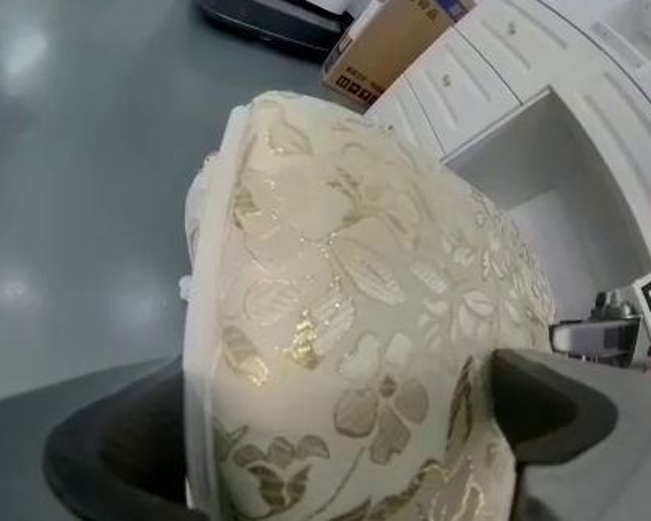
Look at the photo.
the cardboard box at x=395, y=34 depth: 71.0 cm
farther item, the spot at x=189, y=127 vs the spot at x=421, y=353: The spot at x=189, y=127
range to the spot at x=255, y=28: 70.1 cm
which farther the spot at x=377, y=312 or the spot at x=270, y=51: The spot at x=270, y=51
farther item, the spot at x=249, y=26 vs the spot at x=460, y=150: The spot at x=249, y=26
